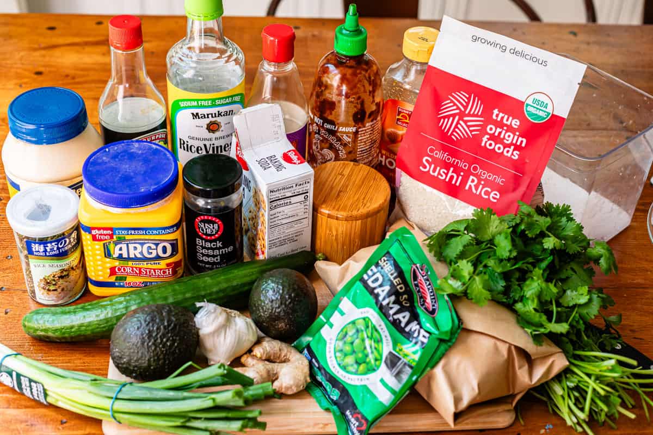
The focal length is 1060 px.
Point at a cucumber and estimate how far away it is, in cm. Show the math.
Position in the image: (156, 294)
Opposite edges: (25, 331), (314, 259)
Apparent size = √((314 - 25)² + (331 - 259)²) = 298 px
Physical size ≈ 26.5 cm
Depth = focal length × physical size / apparent size = 1060 × 26.5 / 298 = 94.3 cm
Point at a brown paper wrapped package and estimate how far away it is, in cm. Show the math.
Position in the image: (474, 349)
Opposite edges: (317, 262), (529, 388)
Apparent size = √((529 - 317)² + (388 - 262)²) = 247 px
Physical size ≈ 20.7 cm
Depth = focal length × physical size / apparent size = 1060 × 20.7 / 247 = 88.8 cm
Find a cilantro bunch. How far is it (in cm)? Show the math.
Position in the image: (527, 265)
Opposite edges: (429, 238), (611, 299)
Apparent size = √((611 - 429)² + (299 - 238)²) = 192 px
Physical size ≈ 16.7 cm
Depth = focal length × physical size / apparent size = 1060 × 16.7 / 192 = 92.2 cm
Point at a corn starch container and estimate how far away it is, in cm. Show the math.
Position in the image: (131, 217)
Opposite edges: (128, 289), (135, 140)
Apparent size = √((135 - 128)² + (289 - 140)²) = 149 px
Physical size ≈ 13.3 cm
Depth = focal length × physical size / apparent size = 1060 × 13.3 / 149 = 94.6 cm
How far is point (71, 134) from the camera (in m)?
0.978
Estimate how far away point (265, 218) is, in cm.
96.8
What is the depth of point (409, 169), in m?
1.032
